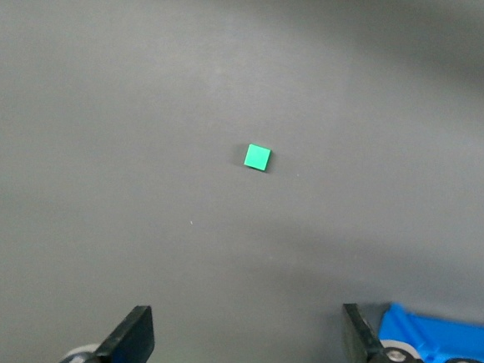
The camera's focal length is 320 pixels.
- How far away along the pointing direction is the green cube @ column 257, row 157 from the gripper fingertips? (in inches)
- 15.0 in.
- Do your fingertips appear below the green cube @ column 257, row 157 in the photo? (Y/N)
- Y.
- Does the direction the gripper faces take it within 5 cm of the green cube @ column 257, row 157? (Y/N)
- N.
